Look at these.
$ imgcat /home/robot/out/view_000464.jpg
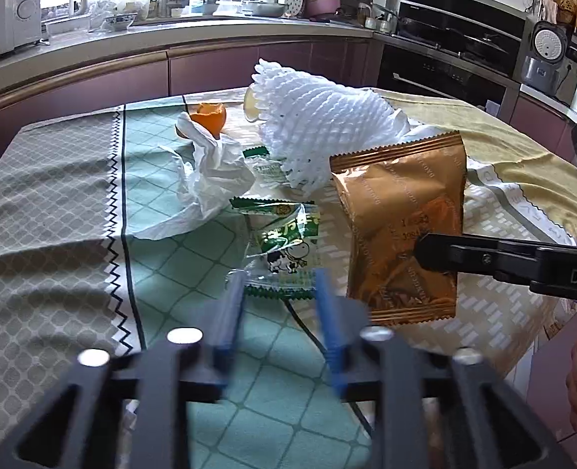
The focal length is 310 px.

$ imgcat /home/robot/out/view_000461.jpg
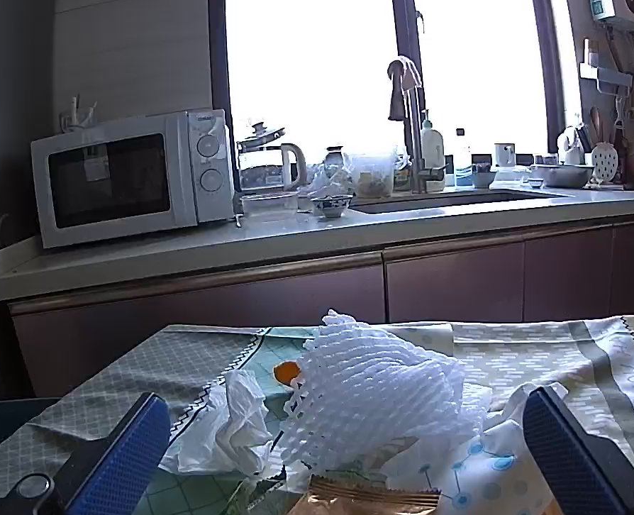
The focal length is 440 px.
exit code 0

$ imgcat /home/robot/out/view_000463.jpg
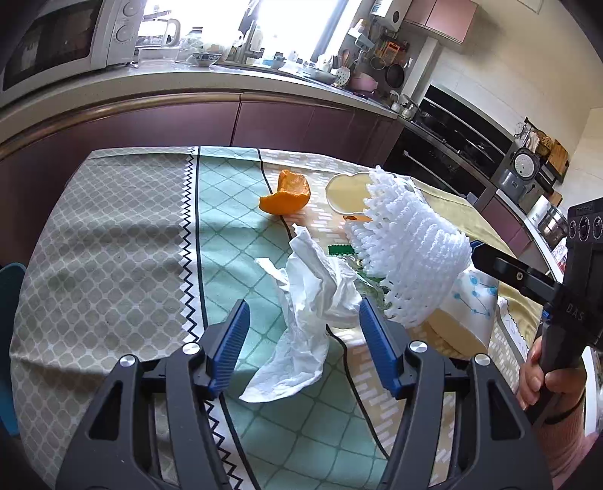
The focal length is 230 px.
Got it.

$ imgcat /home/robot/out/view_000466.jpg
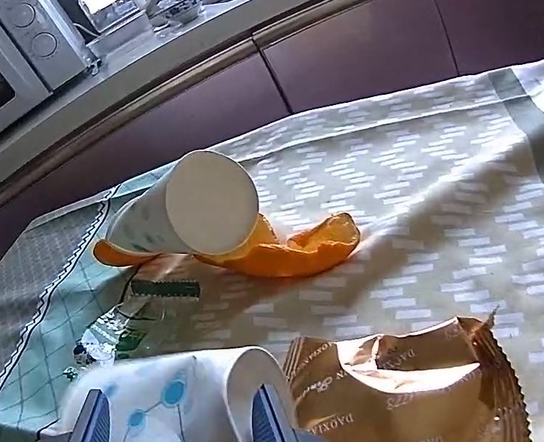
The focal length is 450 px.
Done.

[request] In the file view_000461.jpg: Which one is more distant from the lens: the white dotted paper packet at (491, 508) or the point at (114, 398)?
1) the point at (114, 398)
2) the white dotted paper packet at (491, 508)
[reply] 1) the point at (114, 398)
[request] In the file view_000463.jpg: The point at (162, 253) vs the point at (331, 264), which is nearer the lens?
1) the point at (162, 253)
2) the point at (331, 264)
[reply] 2) the point at (331, 264)
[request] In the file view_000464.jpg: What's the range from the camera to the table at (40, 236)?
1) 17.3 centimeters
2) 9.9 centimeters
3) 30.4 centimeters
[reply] 1) 17.3 centimeters
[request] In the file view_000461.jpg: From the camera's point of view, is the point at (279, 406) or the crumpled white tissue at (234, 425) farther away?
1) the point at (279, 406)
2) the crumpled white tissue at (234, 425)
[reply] 1) the point at (279, 406)
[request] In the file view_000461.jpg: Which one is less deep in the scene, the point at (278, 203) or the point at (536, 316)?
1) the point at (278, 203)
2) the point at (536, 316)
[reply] 2) the point at (536, 316)
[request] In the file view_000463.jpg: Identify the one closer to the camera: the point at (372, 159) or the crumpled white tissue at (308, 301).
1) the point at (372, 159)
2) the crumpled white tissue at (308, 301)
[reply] 2) the crumpled white tissue at (308, 301)
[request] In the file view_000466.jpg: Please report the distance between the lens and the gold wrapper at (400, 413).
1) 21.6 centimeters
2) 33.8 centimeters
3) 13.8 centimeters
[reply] 3) 13.8 centimeters
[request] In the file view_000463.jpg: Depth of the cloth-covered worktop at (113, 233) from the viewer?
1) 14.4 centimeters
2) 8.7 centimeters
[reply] 1) 14.4 centimeters
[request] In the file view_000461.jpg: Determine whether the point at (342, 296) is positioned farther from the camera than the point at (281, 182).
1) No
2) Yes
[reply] 1) No
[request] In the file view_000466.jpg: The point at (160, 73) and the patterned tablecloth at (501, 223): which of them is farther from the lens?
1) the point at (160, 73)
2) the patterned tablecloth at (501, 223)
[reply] 1) the point at (160, 73)
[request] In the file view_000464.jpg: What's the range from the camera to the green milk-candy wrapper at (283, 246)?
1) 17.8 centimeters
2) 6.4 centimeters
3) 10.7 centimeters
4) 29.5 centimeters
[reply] 1) 17.8 centimeters
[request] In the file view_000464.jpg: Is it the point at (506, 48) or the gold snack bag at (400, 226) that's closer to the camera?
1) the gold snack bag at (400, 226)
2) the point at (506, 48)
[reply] 1) the gold snack bag at (400, 226)
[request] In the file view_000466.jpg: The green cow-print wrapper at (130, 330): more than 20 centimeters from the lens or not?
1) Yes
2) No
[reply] 1) Yes
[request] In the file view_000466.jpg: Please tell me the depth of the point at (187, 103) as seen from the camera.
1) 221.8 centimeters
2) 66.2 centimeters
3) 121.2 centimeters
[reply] 2) 66.2 centimeters
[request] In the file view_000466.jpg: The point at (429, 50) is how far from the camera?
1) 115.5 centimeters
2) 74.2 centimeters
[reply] 2) 74.2 centimeters
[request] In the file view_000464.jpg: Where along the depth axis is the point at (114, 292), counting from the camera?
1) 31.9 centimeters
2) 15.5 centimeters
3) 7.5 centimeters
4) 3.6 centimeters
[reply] 2) 15.5 centimeters
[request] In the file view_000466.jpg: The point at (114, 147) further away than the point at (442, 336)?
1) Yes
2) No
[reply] 1) Yes
